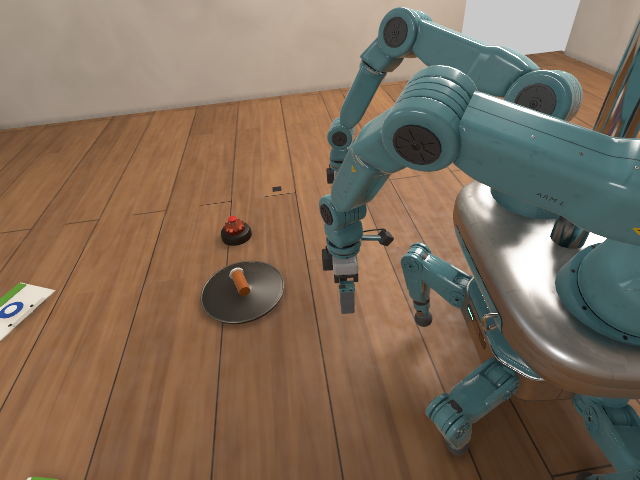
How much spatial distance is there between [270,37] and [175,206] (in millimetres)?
1383

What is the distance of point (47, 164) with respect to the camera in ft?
6.83

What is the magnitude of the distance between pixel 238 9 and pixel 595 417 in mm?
2531

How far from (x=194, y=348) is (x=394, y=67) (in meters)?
0.90

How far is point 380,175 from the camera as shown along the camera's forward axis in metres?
0.55

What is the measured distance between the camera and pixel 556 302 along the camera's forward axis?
21.78 inches

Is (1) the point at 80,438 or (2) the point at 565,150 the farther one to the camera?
(1) the point at 80,438

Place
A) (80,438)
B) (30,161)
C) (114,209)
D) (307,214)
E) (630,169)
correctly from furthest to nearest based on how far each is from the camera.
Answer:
(30,161)
(114,209)
(307,214)
(80,438)
(630,169)

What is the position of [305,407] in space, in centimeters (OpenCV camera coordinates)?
(-3.5, 40.7, 93.6)

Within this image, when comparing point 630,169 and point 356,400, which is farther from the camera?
point 356,400

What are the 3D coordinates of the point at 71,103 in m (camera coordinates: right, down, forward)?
(-1.609, -0.884, 2.492)

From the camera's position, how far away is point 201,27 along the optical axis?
232.5 centimetres

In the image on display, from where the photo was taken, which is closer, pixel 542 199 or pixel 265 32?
pixel 542 199

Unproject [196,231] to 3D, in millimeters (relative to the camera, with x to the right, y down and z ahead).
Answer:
(-487, -34, 1517)

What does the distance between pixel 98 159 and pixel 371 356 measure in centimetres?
185.7

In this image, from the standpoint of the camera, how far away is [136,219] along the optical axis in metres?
1.61

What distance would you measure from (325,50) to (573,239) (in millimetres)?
2275

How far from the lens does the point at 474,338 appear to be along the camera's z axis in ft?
2.69

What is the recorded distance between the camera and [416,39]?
784mm

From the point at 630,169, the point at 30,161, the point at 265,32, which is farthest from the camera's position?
the point at 265,32

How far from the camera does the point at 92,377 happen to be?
104.3 centimetres

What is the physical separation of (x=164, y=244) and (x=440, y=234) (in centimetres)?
103.3

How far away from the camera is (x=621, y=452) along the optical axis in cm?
58.3
